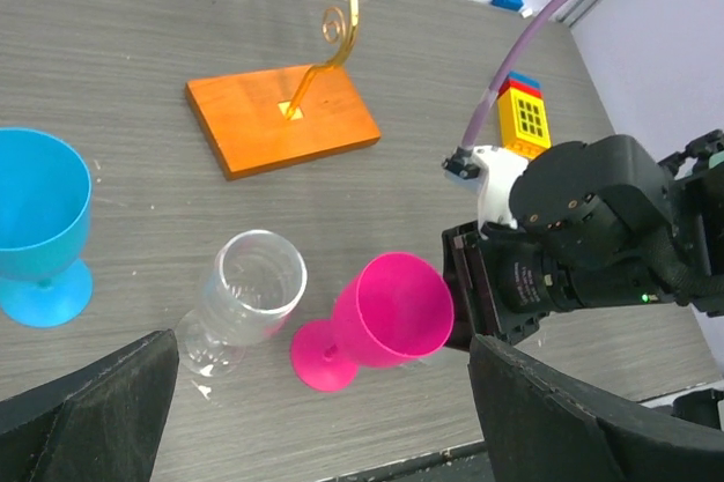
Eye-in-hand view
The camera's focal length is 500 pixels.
Input: Which way does the pink cup slide in the picture if it's pulled toward the blue goblet, right or left?
Output: left
Input: When pixel columns are numbered from the right, which object has the smaller column index, the pink cup or the blue goblet?
Output: the pink cup
